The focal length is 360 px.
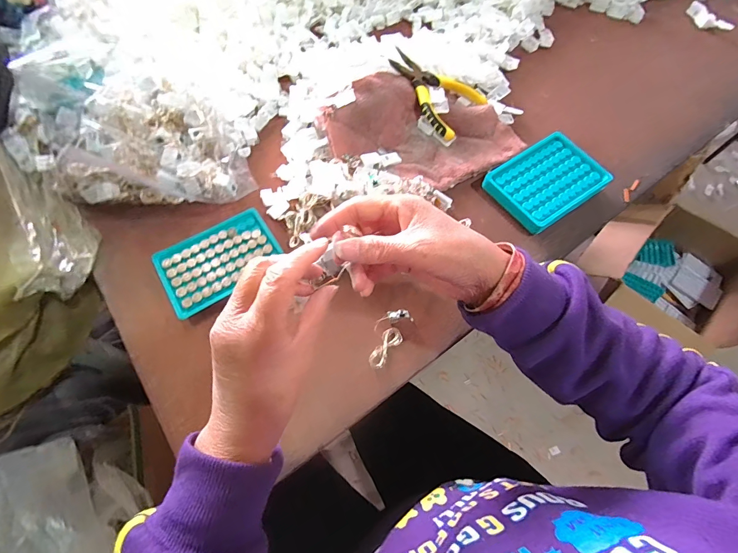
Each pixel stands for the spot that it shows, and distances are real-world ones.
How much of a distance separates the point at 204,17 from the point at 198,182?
341 mm

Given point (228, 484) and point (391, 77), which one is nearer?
point (228, 484)

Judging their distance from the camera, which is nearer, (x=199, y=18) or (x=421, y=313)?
(x=421, y=313)

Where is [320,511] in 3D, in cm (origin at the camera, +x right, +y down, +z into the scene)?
(-7.0, 34.1, 52.0)

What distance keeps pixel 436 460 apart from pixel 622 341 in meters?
0.369

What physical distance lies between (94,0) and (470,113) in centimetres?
65.8

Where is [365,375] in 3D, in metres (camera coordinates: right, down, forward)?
(-0.004, 0.101, 0.363)

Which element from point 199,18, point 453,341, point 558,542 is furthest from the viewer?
point 199,18

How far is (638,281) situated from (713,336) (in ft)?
0.871

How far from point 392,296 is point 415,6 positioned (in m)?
0.576

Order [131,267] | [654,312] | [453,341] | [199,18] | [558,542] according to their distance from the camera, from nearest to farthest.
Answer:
[558,542] < [453,341] < [131,267] < [199,18] < [654,312]

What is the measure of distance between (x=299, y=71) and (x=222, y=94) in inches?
5.13

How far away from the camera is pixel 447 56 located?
55.5 cm

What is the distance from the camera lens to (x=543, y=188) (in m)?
0.449

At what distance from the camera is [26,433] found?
2.164 feet

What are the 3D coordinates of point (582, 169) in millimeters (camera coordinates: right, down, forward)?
(272, -136, 458)

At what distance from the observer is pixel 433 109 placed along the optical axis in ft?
1.604

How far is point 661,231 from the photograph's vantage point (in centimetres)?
117.9

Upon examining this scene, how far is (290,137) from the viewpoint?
1.645 ft

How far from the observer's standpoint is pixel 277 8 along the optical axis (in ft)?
1.999

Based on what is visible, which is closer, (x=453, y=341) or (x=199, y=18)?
(x=453, y=341)

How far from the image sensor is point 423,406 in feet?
1.900

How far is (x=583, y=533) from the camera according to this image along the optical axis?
20.2cm
